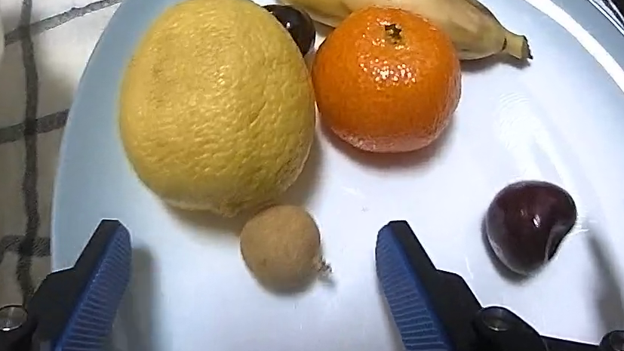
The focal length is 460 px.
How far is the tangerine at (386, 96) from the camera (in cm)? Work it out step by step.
Physical size ≈ 4.4 cm
Endpoints: (386, 7), (386, 152)
Apparent size = 152 − 7 = 145 px
Depth = focal length × physical size / apparent size = 460 × 4.4 / 145 = 14.0 cm
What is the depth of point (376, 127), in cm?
13.2
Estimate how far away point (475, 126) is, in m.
0.15
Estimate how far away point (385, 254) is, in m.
0.11
